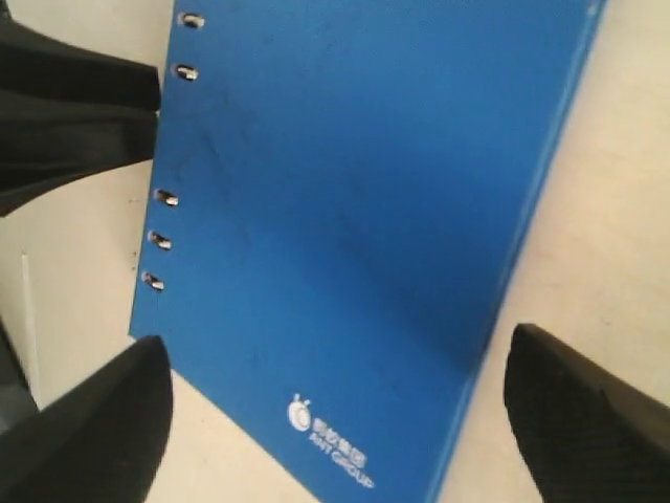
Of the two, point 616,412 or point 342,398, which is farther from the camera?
point 342,398

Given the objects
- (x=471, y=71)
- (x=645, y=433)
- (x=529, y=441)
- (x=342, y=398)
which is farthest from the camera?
(x=342, y=398)

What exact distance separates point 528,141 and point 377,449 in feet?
0.298

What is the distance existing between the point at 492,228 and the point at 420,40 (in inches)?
1.91

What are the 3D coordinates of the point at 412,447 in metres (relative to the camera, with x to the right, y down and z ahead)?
(0.021, 0.058, 0.137)

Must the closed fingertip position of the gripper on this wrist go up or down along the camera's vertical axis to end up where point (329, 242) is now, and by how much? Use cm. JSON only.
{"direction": "up", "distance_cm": 3.0}

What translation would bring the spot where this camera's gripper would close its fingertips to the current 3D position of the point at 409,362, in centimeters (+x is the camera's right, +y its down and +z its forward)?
(1.8, 0.1, 1.4)

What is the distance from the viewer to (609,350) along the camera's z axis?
12.1 centimetres

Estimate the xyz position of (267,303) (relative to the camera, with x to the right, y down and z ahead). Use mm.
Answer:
(-21, 23, 163)

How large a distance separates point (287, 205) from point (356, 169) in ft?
0.089

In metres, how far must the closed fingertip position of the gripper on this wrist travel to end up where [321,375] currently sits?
0.034

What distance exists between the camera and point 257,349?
168 millimetres

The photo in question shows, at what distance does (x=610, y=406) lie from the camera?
0.265 ft

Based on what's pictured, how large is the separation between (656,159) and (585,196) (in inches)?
0.64

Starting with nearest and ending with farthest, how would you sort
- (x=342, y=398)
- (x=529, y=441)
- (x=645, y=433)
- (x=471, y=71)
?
1. (x=645, y=433)
2. (x=529, y=441)
3. (x=471, y=71)
4. (x=342, y=398)

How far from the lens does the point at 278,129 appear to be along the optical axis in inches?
6.08

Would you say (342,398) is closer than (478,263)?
No

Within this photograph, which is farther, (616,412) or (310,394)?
(310,394)

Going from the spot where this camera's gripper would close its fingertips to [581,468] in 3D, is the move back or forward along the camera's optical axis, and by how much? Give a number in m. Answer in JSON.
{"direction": "back", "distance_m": 0.043}

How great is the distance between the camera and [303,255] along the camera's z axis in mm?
152

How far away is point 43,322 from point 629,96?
0.386 m

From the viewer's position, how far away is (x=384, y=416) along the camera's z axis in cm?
14.1

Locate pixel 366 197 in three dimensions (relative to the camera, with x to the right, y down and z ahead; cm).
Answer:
(0.9, -0.9, 13.7)

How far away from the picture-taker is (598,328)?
12.3 cm

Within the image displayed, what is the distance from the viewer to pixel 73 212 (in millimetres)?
329

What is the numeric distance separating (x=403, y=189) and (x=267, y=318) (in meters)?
0.063

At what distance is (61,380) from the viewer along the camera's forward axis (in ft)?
1.163
